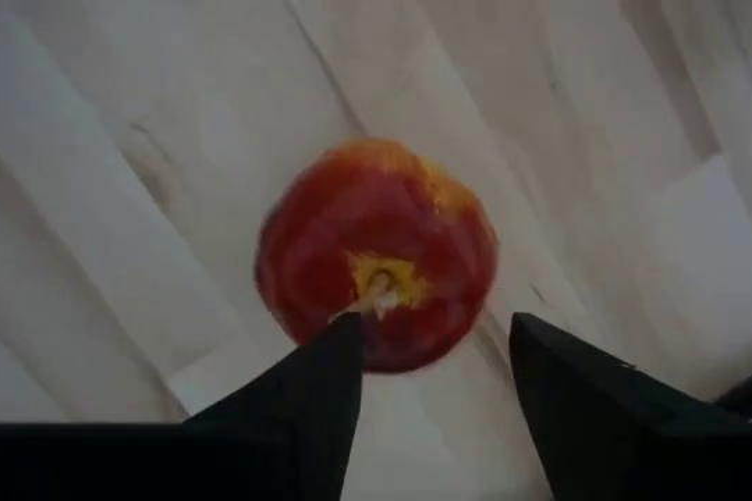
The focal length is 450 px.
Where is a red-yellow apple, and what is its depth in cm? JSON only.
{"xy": [375, 251], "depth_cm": 12.2}
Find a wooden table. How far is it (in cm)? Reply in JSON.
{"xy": [102, 166], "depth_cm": 18.8}
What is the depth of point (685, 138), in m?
0.208
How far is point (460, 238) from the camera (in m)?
0.130
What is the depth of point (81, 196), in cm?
19.0
